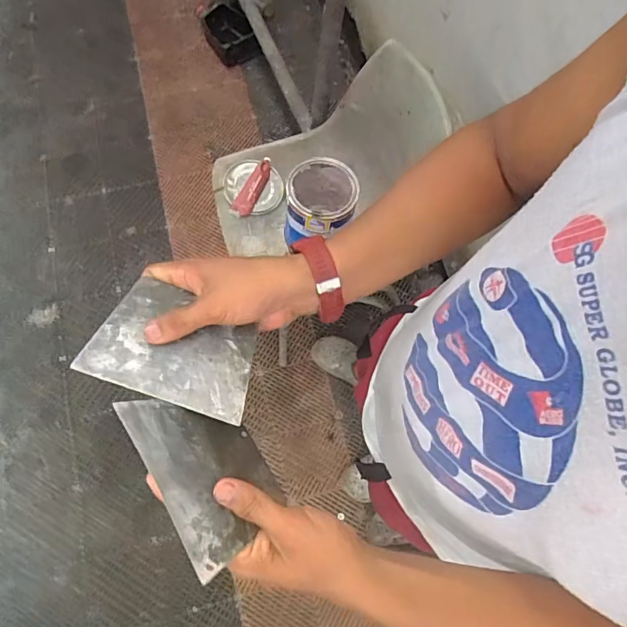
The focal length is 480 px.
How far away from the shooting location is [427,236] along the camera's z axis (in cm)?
43.2

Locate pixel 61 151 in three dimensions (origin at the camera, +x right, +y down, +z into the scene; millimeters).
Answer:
(-932, -599, 1762)

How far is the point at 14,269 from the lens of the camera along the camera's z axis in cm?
163.2

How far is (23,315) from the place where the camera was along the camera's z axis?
1601 millimetres

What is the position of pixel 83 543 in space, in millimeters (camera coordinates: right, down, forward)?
(-665, 665, 1375)

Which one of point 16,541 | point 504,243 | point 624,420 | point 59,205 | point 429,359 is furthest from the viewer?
point 59,205

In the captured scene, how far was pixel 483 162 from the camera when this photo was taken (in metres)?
0.415

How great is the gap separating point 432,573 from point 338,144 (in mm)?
1100

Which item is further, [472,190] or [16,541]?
[16,541]

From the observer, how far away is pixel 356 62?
2.176 m

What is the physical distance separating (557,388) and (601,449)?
4.2cm

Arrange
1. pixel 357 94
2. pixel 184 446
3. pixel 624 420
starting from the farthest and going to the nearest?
pixel 357 94, pixel 184 446, pixel 624 420

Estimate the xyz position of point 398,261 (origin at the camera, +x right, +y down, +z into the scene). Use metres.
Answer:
(0.078, -0.047, 0.437)

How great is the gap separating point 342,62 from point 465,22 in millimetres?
1098

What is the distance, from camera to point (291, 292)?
0.404m

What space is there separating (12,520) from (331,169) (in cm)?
134.3

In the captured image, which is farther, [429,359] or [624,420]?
[429,359]

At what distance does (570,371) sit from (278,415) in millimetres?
1267

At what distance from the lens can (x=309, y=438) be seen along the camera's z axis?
1.451 m

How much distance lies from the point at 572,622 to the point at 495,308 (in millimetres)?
231

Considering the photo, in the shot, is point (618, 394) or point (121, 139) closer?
point (618, 394)

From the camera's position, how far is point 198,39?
1920 millimetres

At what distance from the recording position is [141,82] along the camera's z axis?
72.82 inches
